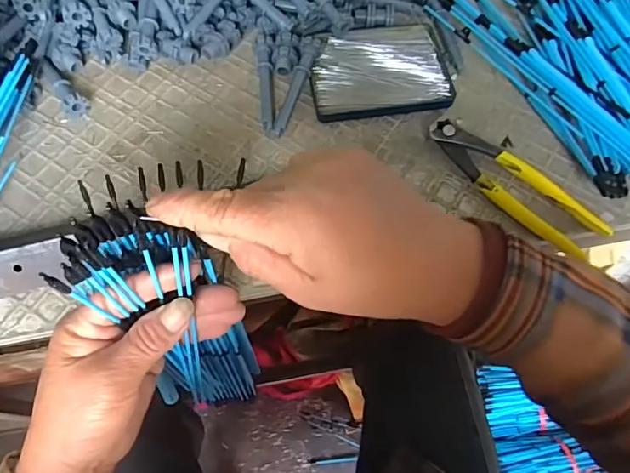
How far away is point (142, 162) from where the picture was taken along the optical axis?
0.409 m

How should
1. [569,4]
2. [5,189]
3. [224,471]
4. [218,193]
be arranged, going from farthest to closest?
[224,471]
[569,4]
[5,189]
[218,193]

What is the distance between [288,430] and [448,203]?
77.5 cm

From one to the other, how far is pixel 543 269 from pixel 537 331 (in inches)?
1.11

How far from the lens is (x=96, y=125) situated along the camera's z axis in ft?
1.384

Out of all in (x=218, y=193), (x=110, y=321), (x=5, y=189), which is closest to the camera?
(x=218, y=193)

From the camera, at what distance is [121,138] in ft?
1.368

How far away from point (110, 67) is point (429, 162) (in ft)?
0.994

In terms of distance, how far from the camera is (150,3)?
1.429ft

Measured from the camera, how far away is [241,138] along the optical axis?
0.421 m

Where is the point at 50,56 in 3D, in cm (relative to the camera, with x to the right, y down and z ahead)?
(-23.4, -15.9, 42.8)

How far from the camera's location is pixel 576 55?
0.434 meters

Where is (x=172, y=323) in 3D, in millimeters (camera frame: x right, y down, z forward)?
(-79, 48, 266)

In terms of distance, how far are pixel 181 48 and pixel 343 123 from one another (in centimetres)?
16.1

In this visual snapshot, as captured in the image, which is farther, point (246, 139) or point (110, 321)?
point (246, 139)

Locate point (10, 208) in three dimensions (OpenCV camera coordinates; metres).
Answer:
(-0.243, -0.023, 0.385)

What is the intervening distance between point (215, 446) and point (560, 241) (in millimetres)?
848

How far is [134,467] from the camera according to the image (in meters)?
0.474

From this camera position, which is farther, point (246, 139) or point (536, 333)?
point (246, 139)

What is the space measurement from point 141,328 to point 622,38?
458 millimetres

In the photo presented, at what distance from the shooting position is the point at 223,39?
0.443 m

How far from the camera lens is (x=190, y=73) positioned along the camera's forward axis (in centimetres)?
44.8

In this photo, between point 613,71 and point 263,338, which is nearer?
point 613,71
